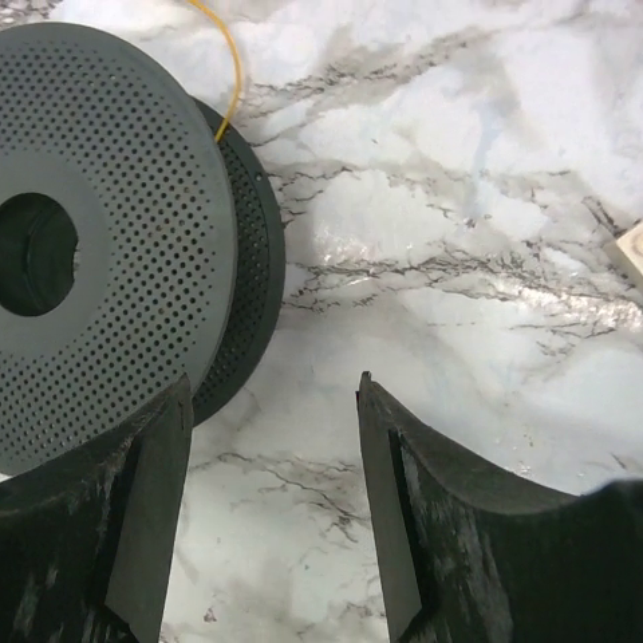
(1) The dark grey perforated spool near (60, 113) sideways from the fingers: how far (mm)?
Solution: 94 millimeters to the left.
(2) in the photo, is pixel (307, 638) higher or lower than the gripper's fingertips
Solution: Lower.
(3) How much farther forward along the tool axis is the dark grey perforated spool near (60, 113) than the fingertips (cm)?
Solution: 13.4 centimeters.
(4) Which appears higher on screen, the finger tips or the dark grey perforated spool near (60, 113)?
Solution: The dark grey perforated spool near (60, 113).
